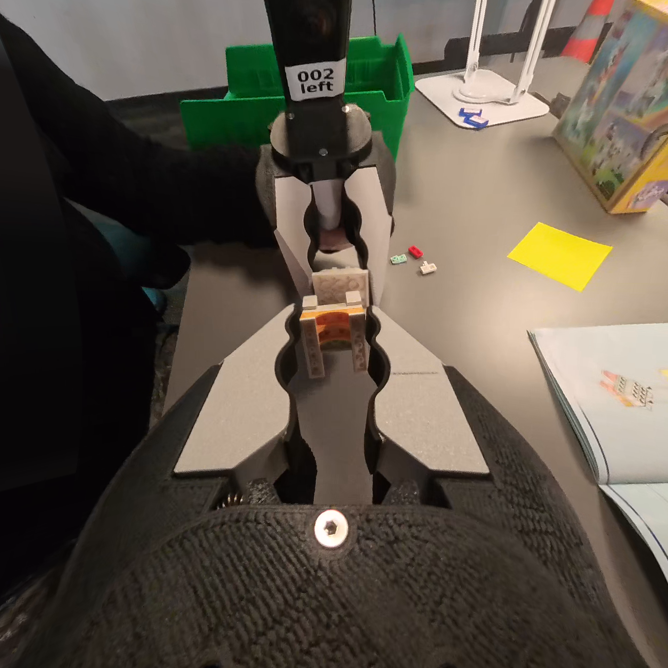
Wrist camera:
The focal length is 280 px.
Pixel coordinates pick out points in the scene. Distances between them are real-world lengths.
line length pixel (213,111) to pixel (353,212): 290 millimetres
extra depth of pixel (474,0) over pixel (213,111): 1675 millimetres
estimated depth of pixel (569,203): 353 millimetres
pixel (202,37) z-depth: 2063 millimetres
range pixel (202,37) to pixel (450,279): 2968 millimetres
